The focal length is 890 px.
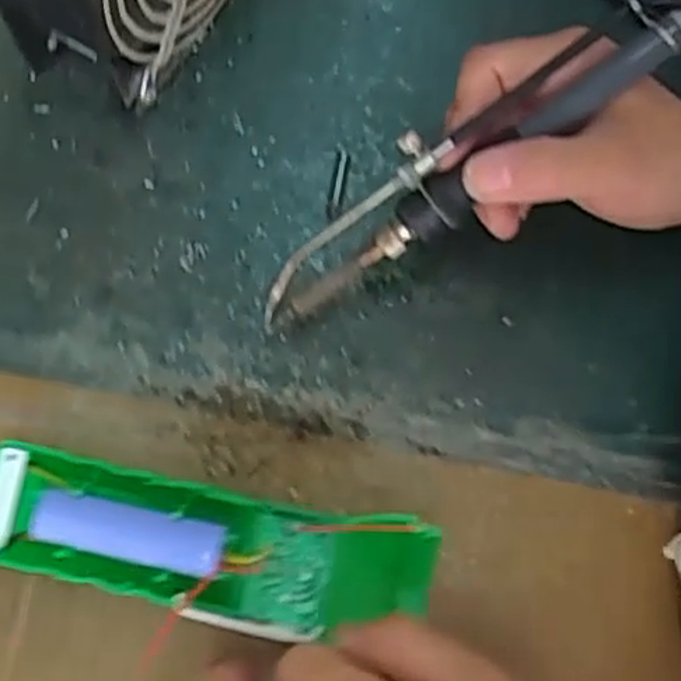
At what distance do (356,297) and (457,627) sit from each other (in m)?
0.131

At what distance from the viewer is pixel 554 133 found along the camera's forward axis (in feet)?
1.013

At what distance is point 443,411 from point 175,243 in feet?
0.424

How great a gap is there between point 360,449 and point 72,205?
15.5cm

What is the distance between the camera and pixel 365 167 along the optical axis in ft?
1.244

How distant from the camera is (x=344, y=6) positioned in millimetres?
392

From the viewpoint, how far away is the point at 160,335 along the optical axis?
35.9 centimetres

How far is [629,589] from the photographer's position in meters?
0.341

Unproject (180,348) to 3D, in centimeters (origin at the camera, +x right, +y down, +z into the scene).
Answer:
(-6.5, 0.3, 35.8)

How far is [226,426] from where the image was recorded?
0.348m

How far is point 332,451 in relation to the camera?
347 mm

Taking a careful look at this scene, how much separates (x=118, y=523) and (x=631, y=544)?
0.189 metres

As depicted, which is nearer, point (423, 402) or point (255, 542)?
point (255, 542)

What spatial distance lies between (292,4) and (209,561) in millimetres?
240

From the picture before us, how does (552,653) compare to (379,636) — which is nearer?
(379,636)

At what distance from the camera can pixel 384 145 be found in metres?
0.380

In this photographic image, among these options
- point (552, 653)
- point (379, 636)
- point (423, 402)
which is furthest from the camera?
point (423, 402)

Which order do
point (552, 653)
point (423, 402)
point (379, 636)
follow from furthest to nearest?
point (423, 402), point (552, 653), point (379, 636)

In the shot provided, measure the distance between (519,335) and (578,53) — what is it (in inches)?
4.57

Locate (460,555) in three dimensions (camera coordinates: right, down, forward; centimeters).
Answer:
(4.4, 7.9, 33.6)

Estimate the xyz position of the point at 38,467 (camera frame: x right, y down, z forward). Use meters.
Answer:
(-0.109, 0.046, 0.324)

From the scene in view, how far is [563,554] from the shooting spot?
13.44 inches
